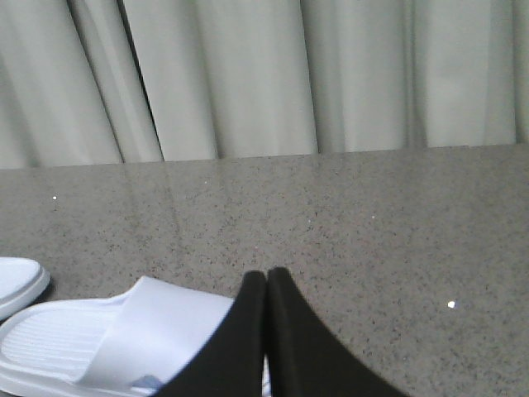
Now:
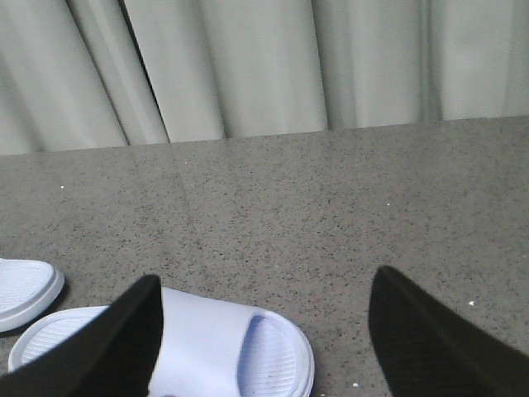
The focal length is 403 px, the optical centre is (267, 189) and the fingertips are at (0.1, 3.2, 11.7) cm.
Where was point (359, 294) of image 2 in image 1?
[342, 296]
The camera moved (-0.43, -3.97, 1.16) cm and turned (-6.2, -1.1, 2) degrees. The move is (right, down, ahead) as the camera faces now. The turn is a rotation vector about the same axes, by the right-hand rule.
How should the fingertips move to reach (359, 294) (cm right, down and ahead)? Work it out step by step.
Same point in image 1: (342, 296)
Lens distortion: small
Without the rotation = (342, 296) rotated by (6.2, 1.1, -2) degrees = (351, 248)
Shift in y = 248 - 294 = -46 px
Pixels from centre = 248 - 189 = 59 px
Depth = (focal length × move down - pixels from centre × move ahead) / shift = (403 × (-3.97) - 59 × 1.16) / (-46) = (-1599.91 - 68.44) / (-46) = -1668.35 / (-46) = 36.3 cm
Right of the camera = (x - centre x) × depth / focal length = (359 - 267) × 36.3 / 403 = 8.3 cm
Down from the camera = (y - centre y) × depth / focal length = (294 - 189) × 36.3 / 403 = 9.5 cm
Offset = (right, down, depth) - fingertips = (8.3, 9.5, 36.3) - (0.1, 3.2, 11.7) = (8.2, 6.3, 24.6) cm
If I closed now, would that point be between the fingertips? no
